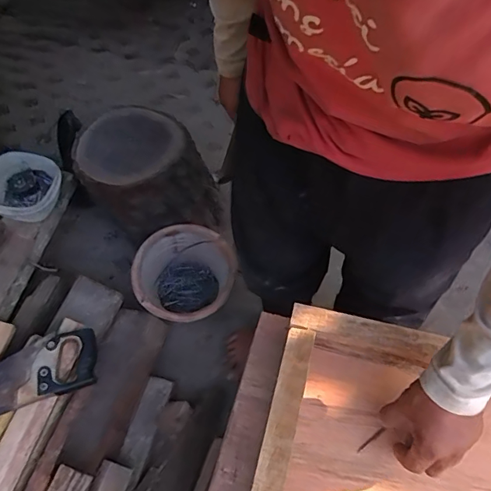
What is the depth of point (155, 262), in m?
1.093
